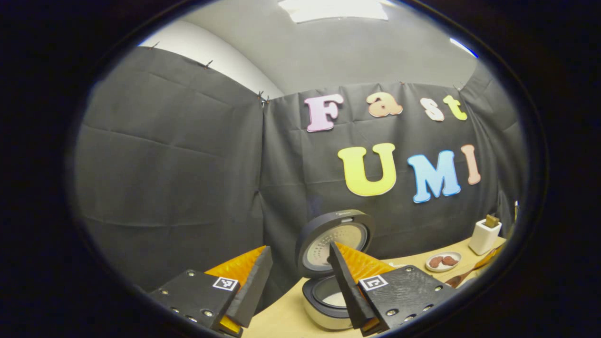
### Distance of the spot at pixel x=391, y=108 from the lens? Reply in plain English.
The range from the camera to the spot at pixel x=391, y=108 is 87.5 centimeters.

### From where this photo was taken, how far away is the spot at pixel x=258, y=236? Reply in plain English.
The distance from the camera to the spot at pixel x=258, y=236 comes out to 90.4 centimeters.

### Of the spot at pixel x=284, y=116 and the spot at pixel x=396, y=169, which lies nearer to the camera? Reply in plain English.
Of the spot at pixel x=284, y=116 and the spot at pixel x=396, y=169, the shallower in depth is the spot at pixel x=396, y=169.

